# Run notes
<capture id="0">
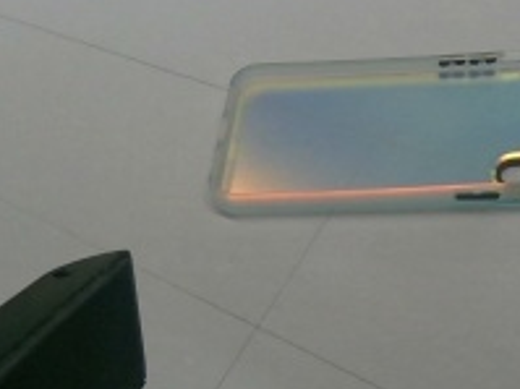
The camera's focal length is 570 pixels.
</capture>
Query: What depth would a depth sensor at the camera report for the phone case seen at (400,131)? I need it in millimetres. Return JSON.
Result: {"estimate_mm": 236}
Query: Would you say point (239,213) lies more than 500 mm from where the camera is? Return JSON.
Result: {"estimate": false}
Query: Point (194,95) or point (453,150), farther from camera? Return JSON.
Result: {"estimate": "point (194,95)"}
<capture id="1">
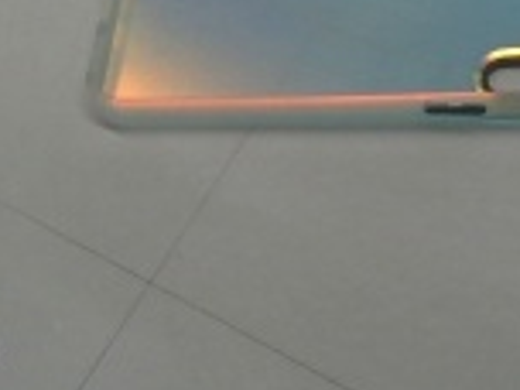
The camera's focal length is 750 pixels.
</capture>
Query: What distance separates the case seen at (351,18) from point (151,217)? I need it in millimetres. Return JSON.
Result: {"estimate_mm": 85}
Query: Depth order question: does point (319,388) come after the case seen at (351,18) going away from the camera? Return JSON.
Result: {"estimate": false}
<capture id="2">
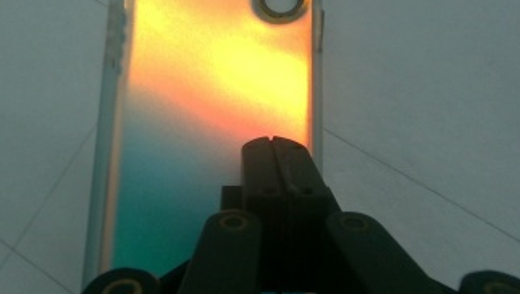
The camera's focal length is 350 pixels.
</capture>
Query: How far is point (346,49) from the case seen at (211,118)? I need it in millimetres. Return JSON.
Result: {"estimate_mm": 54}
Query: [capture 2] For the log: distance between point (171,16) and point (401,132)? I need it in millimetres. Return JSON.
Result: {"estimate_mm": 92}
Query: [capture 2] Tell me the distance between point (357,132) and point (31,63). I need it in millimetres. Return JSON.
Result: {"estimate_mm": 124}
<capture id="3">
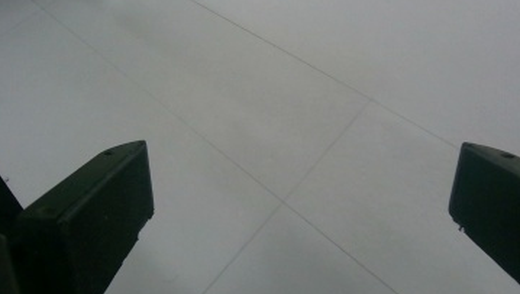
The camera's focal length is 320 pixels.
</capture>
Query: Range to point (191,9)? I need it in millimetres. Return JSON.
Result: {"estimate_mm": 279}
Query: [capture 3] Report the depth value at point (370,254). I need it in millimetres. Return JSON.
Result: {"estimate_mm": 168}
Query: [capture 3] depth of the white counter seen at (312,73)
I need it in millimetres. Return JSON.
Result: {"estimate_mm": 228}
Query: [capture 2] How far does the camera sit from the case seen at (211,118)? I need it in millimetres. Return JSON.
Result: {"estimate_mm": 123}
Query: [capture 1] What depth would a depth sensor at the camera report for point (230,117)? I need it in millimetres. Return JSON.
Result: {"estimate_mm": 215}
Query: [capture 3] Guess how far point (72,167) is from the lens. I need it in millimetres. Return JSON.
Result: {"estimate_mm": 219}
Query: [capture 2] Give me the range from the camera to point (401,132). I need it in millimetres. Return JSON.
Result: {"estimate_mm": 122}
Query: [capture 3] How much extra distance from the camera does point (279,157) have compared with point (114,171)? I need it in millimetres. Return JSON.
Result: {"estimate_mm": 127}
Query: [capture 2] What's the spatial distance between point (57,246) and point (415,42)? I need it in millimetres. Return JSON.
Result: {"estimate_mm": 145}
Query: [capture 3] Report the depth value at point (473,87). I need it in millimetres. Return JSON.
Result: {"estimate_mm": 205}
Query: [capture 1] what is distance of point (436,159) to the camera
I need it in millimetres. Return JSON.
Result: {"estimate_mm": 200}
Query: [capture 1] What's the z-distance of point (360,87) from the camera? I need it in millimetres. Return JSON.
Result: {"estimate_mm": 214}
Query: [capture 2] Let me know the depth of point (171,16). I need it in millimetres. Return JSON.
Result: {"estimate_mm": 130}
